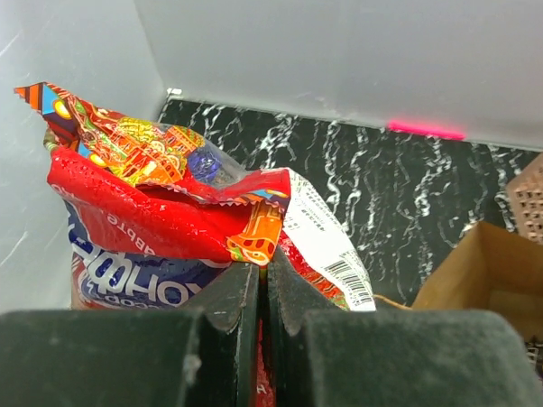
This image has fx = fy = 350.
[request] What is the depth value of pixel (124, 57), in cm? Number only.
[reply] 65
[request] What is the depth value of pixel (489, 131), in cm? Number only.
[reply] 74
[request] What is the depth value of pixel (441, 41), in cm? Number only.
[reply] 61
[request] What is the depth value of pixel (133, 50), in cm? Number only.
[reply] 67
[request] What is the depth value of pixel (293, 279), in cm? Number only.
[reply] 10
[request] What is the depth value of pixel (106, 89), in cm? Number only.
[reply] 61
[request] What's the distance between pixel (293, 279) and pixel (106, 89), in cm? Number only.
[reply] 63
